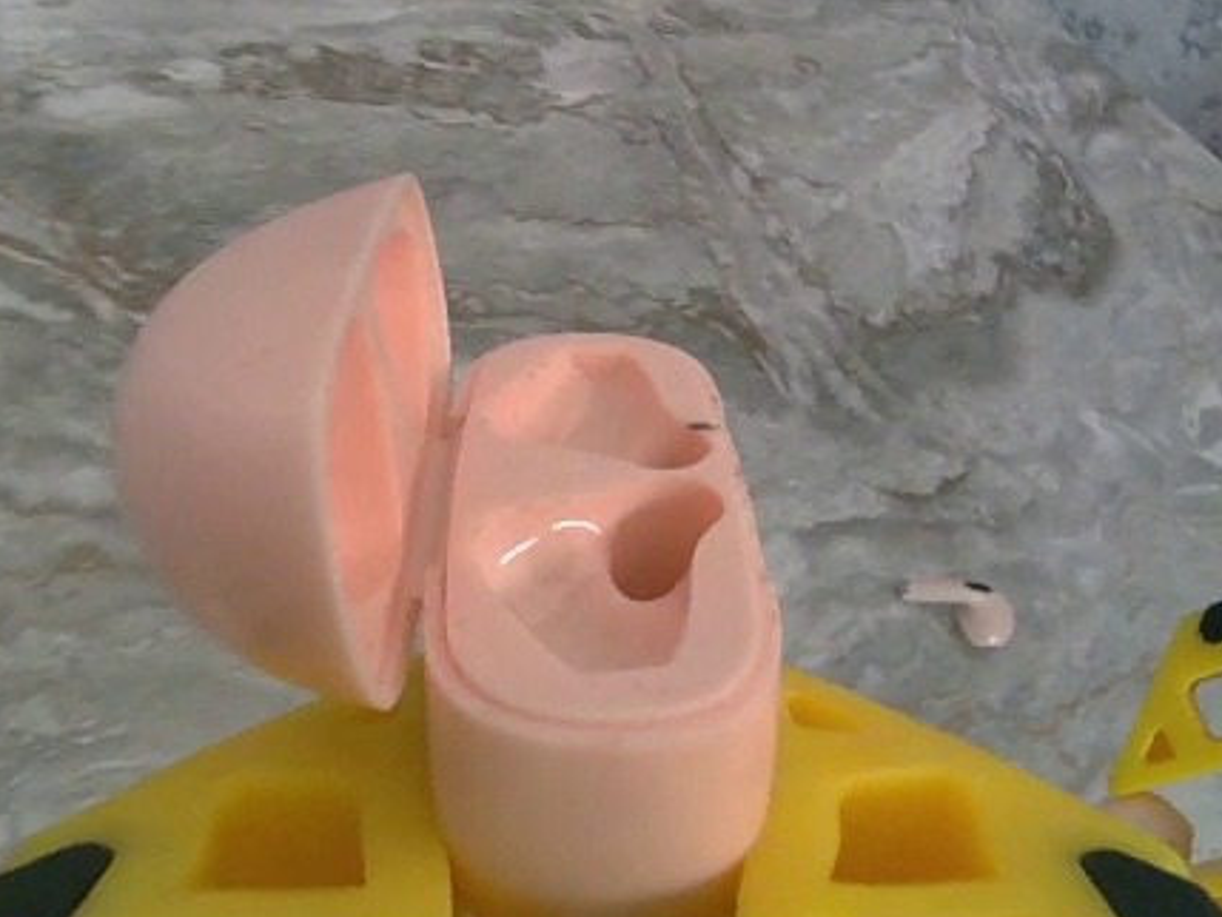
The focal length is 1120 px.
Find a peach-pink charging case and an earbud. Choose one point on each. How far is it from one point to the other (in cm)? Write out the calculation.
Peach-pink charging case: at (551, 511), depth ≈ 7.2 cm
Earbud: at (981, 610), depth ≈ 31.4 cm
Difference across the image ≈ 13.6 cm
Depth difference = 31.4 - 7.2 = 24.2 cm
Total distance = √(difference across the image² + depth difference²) = √(13.6² + 24.2²) = 27.8 cm
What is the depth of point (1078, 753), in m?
0.31
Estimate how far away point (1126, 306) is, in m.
0.47
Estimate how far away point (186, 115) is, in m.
0.33
